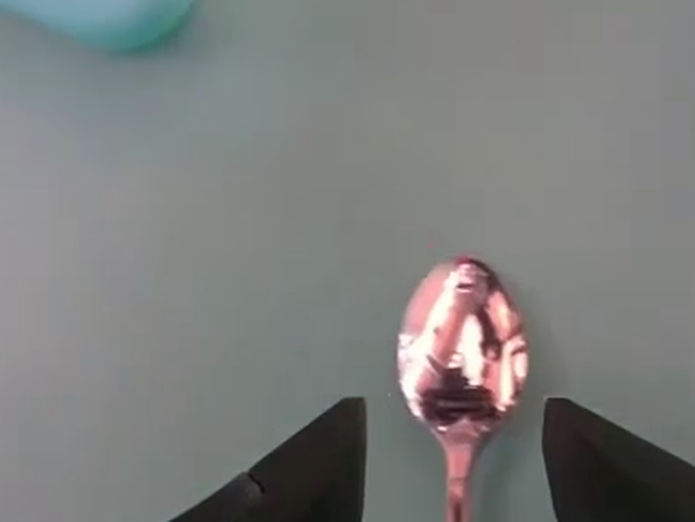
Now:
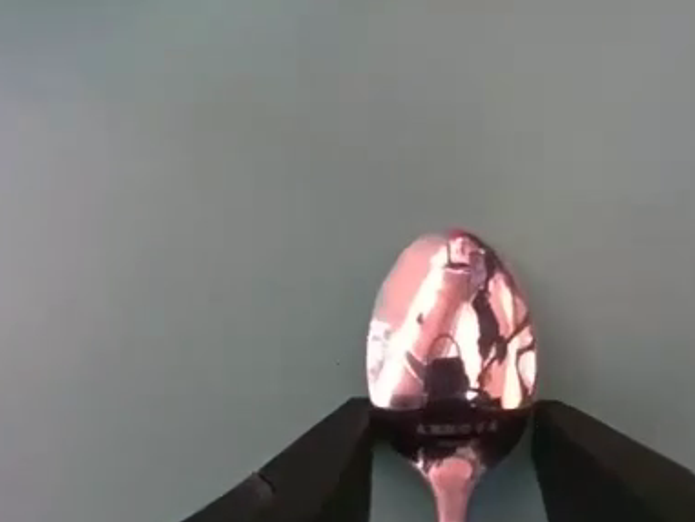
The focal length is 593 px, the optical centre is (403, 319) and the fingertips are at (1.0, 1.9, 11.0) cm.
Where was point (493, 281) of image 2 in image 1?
[492, 298]
